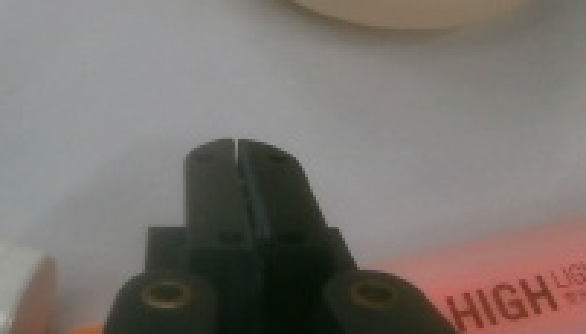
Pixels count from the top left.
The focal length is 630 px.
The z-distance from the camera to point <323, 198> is 5.2 inches.
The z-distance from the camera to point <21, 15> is 5.4 inches.
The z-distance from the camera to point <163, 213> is 4.8 inches.
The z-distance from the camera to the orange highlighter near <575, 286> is 4.6 inches.
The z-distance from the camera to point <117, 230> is 4.6 inches.
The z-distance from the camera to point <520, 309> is 4.4 inches.
